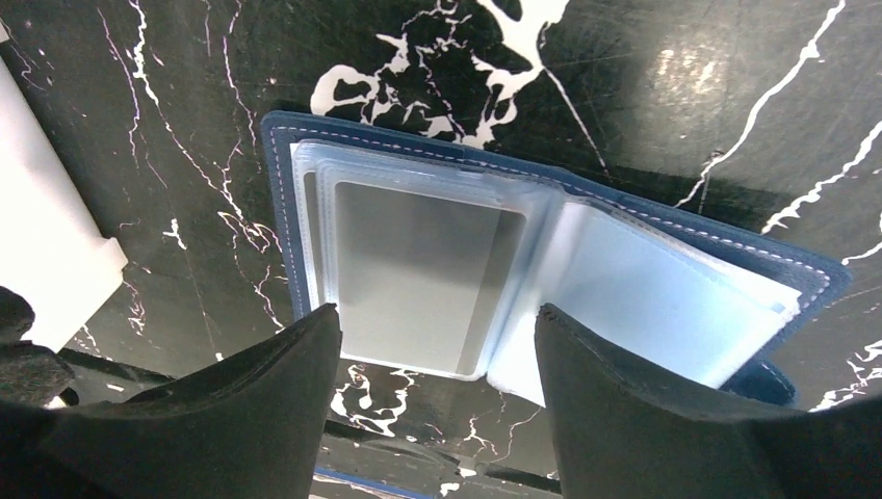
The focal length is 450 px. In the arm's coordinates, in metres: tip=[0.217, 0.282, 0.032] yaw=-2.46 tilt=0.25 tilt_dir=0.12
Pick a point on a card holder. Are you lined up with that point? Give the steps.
Card holder: pixel (451, 233)
Where the gripper would land: (438, 303)
Gap right in the picture ≈ 0.004 m
Gap up in the picture ≈ 0.030 m
Picture right, in the arm's axes = (cos(yaw), sin(yaw)) = (cos(-2.46), sin(-2.46)) = (-0.777, -0.630)
Picture up, in the arm's axes = (-sin(yaw), cos(yaw)) = (0.630, -0.777)
Move = gap right × picture right + gap up × picture up = 0.004 × (-0.777, -0.630) + 0.030 × (0.630, -0.777) = (0.016, -0.026) m
Goal = tip + move = (0.217, 0.282) + (0.016, -0.026) = (0.233, 0.256) m
Length of the move = √(0.016² + (-0.026)²) = 0.031 m
Lined up (within 0.02 m)? 0.031 ≥ 0.02, so no
